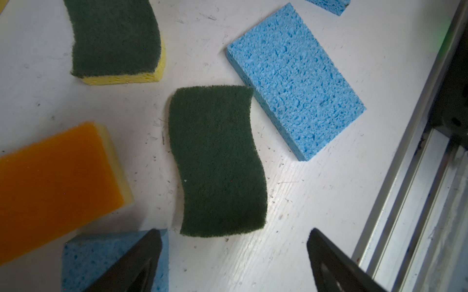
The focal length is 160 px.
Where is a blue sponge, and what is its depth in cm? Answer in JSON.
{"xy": [309, 101], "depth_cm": 15.0}
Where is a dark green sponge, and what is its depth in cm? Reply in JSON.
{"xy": [218, 161], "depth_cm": 13.0}
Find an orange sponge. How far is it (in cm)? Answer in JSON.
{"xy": [64, 185], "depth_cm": 12.3}
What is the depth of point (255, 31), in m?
0.150
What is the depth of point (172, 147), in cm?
13.1
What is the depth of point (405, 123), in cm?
17.3
